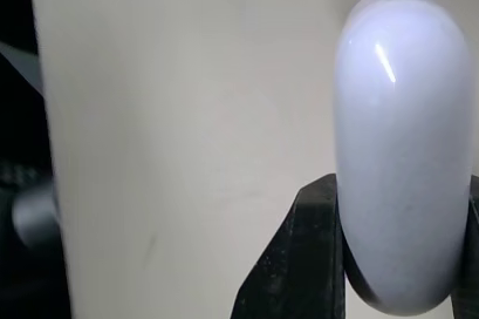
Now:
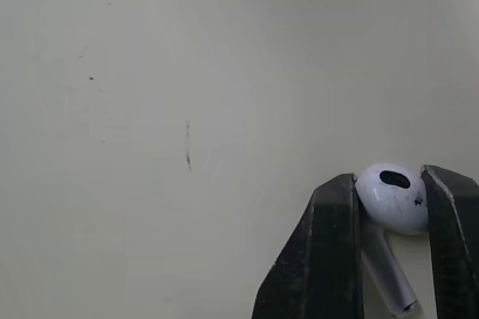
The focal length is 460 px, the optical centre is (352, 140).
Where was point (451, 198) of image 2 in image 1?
on the gripper
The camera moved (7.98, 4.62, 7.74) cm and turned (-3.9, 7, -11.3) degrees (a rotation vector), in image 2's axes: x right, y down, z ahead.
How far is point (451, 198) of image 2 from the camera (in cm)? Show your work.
Same point in image 1: it moves with the camera, so can't triangulate
Depth by eye ≈ 7.8 cm
